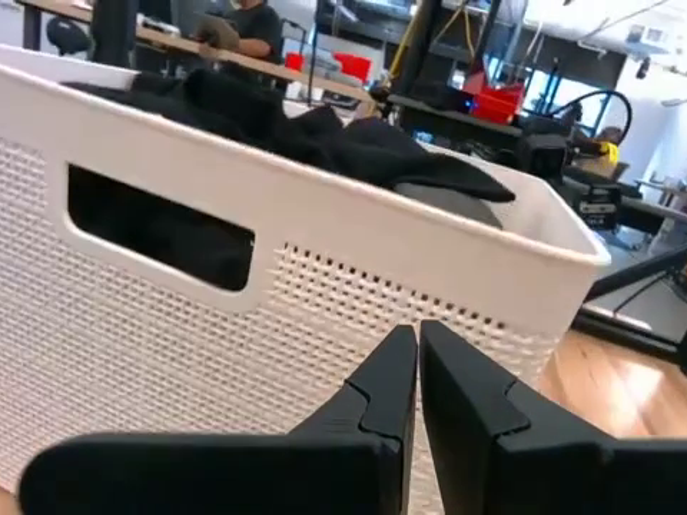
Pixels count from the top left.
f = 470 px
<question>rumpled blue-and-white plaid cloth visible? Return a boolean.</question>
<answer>False</answer>
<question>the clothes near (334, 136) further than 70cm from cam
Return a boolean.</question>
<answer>False</answer>
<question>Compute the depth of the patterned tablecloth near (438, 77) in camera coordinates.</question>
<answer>This photo doesn't show any patterned tablecloth.</answer>
